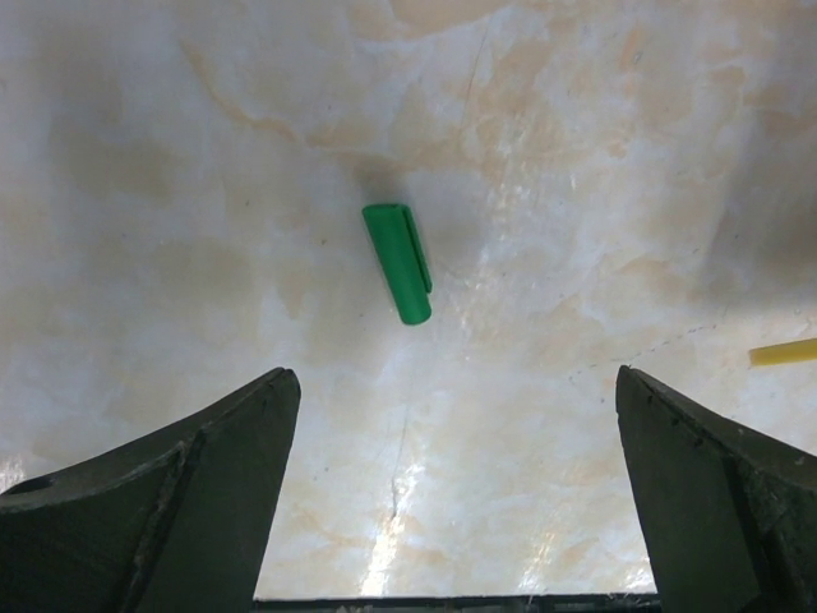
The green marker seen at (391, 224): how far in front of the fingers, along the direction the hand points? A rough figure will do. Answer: Approx. 2 in
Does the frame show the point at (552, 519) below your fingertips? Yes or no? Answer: Yes
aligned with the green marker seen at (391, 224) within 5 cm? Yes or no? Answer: Yes
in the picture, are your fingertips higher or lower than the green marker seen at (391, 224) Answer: Lower
